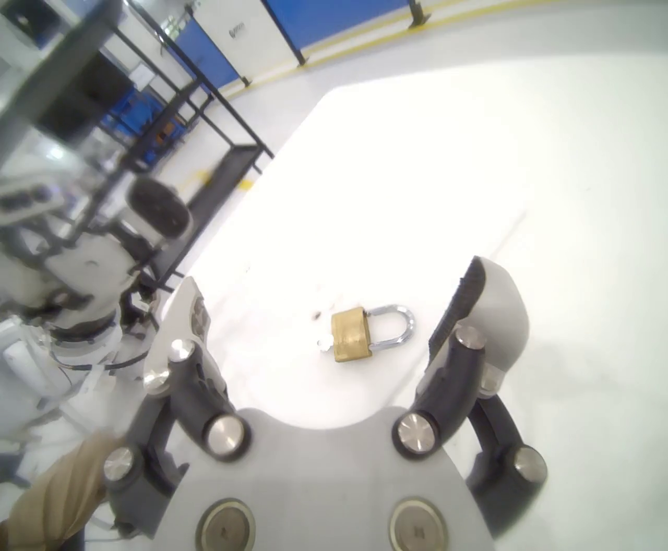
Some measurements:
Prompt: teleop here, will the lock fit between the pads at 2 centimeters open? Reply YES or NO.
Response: NO

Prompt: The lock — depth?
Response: 21.7 centimeters

